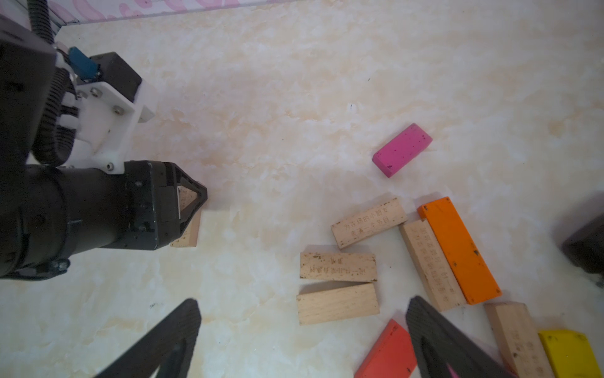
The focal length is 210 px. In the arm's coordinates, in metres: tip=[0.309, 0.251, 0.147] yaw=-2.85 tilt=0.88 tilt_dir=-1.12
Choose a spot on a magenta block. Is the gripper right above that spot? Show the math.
Magenta block: at (401, 150)
Going straight down, the gripper lands at: (322, 297)
Error right in the picture ≈ 0.094 m
Error up in the picture ≈ 0.142 m
Picture right, in the arm's axes = (cos(yaw), sin(yaw)) = (cos(-2.85), sin(-2.85)) = (-0.958, -0.287)
Picture up, in the arm's axes = (-sin(yaw), cos(yaw)) = (0.287, -0.958)
Move = error right · picture right + error up · picture up = 0.094 · (-0.958, -0.287) + 0.142 · (0.287, -0.958) = (-0.049, -0.163) m
Target = tip + move = (0.309, 0.251) + (-0.049, -0.163) = (0.260, 0.088) m
Length of the move = √((-0.049)² + (-0.163)²) = 0.170 m
Lined up (within 0.02 m)? 0.170 ≥ 0.02, so no
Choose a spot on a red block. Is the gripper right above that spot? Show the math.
Red block: at (389, 353)
Going straight down, the gripper lands at: (322, 297)
Error right in the picture ≈ 0.056 m
Error up in the picture ≈ -0.040 m
Picture right, in the arm's axes = (cos(yaw), sin(yaw)) = (cos(-2.85), sin(-2.85)) = (-0.958, -0.287)
Picture up, in the arm's axes = (-sin(yaw), cos(yaw)) = (0.287, -0.958)
Move = error right · picture right + error up · picture up = 0.056 · (-0.958, -0.287) + (-0.040) · (0.287, -0.958) = (-0.065, 0.022) m
Target = tip + move = (0.309, 0.251) + (-0.065, 0.022) = (0.244, 0.273) m
Length of the move = √((-0.065)² + 0.022²) = 0.069 m
Lined up (within 0.02 m)? 0.069 ≥ 0.02, so no
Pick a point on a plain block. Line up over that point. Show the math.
Plain block: at (338, 303)
Going straight down, the gripper lands at: (322, 297)
Error right in the picture ≈ 0.015 m
Error up in the picture ≈ -0.003 m
Picture right, in the arm's axes = (cos(yaw), sin(yaw)) = (cos(-2.85), sin(-2.85)) = (-0.958, -0.287)
Picture up, in the arm's axes = (-sin(yaw), cos(yaw)) = (0.287, -0.958)
Move = error right · picture right + error up · picture up = 0.015 · (-0.958, -0.287) + (-0.003) · (0.287, -0.958) = (-0.015, -0.001) m
Target = tip + move = (0.309, 0.251) + (-0.015, -0.001) = (0.294, 0.250) m
Length of the move = √((-0.015)² + (-0.001)²) = 0.015 m
Lined up before moving (within 0.02 m)? 0.015 < 0.02, so yes
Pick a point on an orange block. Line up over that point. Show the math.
Orange block: at (460, 251)
Going straight down, the gripper lands at: (322, 297)
Error right in the picture ≈ 0.130 m
Error up in the picture ≈ 0.039 m
Picture right, in the arm's axes = (cos(yaw), sin(yaw)) = (cos(-2.85), sin(-2.85)) = (-0.958, -0.287)
Picture up, in the arm's axes = (-sin(yaw), cos(yaw)) = (0.287, -0.958)
Move = error right · picture right + error up · picture up = 0.130 · (-0.958, -0.287) + 0.039 · (0.287, -0.958) = (-0.113, -0.075) m
Target = tip + move = (0.309, 0.251) + (-0.113, -0.075) = (0.196, 0.176) m
Length of the move = √((-0.113)² + (-0.075)²) = 0.136 m
Lined up before moving (within 0.02 m)? 0.136 ≥ 0.02, so no
